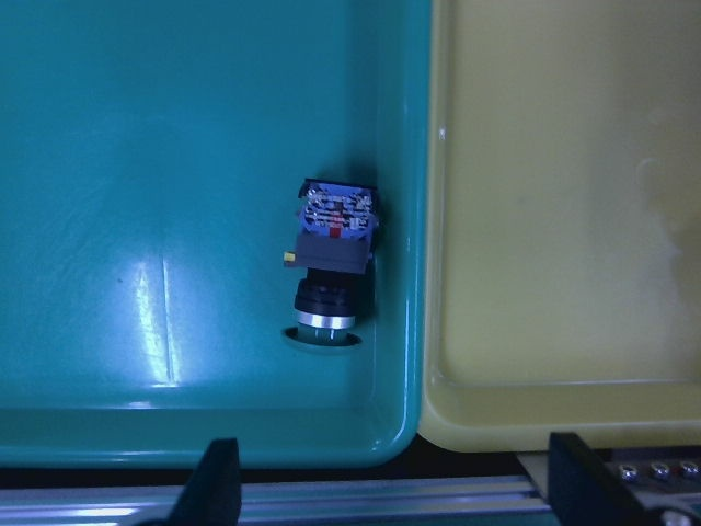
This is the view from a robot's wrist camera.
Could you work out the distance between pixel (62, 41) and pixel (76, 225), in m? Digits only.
0.085
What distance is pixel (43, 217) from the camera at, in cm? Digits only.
24.6
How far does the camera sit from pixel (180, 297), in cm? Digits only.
25.5
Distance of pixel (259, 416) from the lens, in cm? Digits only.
26.2
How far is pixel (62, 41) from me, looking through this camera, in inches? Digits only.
9.2
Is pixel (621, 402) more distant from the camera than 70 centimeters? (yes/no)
no
